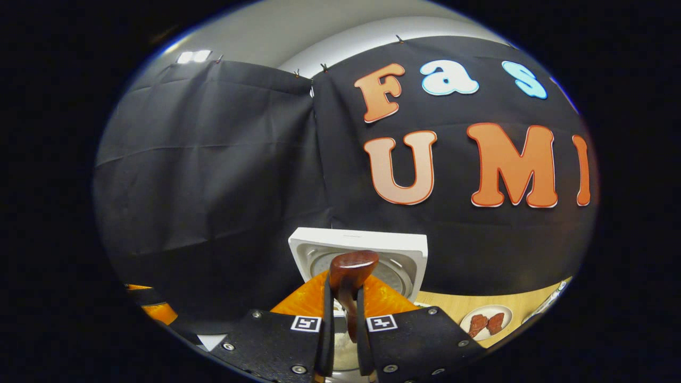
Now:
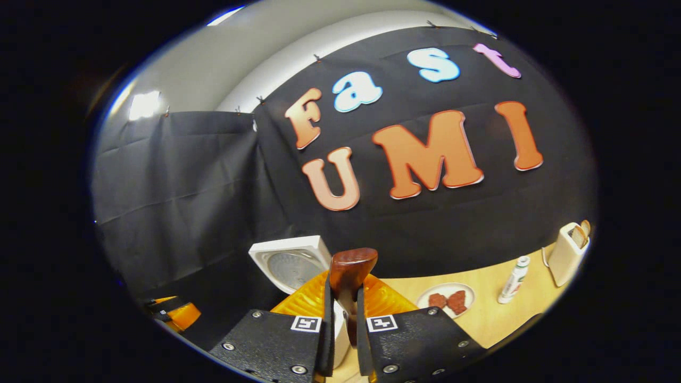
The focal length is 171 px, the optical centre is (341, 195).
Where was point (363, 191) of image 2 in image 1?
[435, 188]
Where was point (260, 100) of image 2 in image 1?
[324, 67]
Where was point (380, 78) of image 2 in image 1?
[475, 73]
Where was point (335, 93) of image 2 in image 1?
[423, 74]
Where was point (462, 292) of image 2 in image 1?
[501, 315]
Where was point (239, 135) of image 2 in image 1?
[293, 97]
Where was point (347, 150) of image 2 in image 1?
[432, 135]
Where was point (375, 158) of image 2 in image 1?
[463, 153]
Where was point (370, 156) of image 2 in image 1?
[456, 149]
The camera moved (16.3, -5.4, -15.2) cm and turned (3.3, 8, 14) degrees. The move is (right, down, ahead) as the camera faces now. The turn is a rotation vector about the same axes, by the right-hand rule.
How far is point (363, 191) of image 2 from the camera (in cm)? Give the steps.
Same point in image 1: (435, 188)
Lens distortion: too large to triangulate
Depth by eye ≈ 75.4 cm
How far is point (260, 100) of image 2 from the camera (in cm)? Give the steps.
Same point in image 1: (324, 67)
Lens distortion: too large to triangulate
Depth by eye ≈ 102.3 cm
